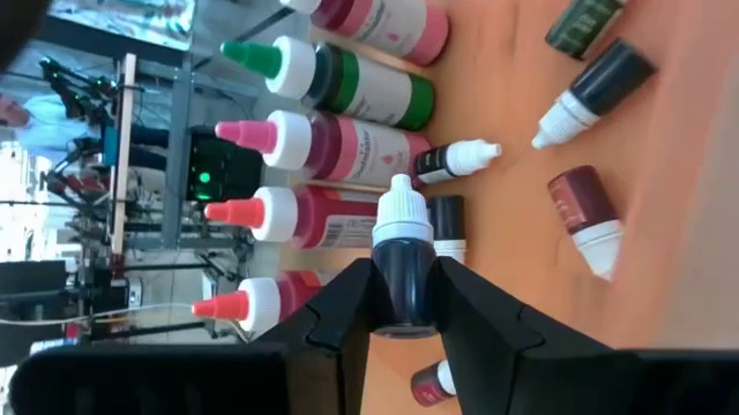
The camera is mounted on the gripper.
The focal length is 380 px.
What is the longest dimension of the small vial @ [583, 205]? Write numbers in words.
Four centimetres.

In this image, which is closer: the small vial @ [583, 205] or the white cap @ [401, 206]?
The white cap.

